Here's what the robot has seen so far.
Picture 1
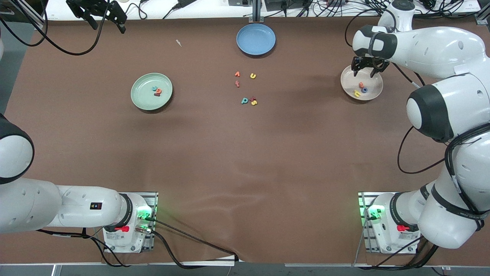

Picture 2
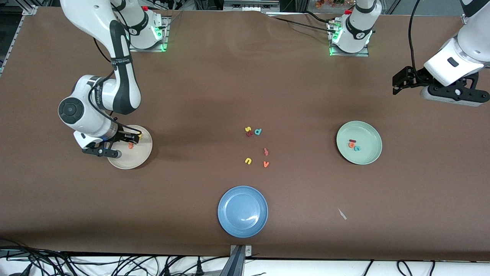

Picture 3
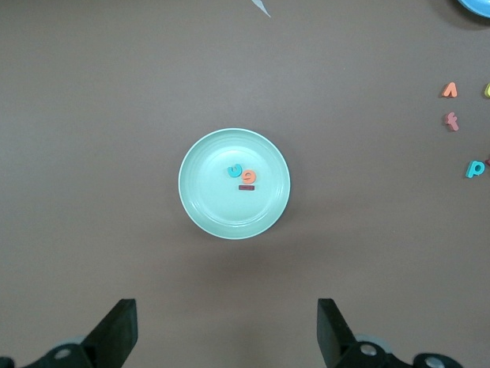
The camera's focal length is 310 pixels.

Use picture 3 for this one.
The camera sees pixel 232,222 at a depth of 22 inches.
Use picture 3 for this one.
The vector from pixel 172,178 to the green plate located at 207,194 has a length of 3 inches.
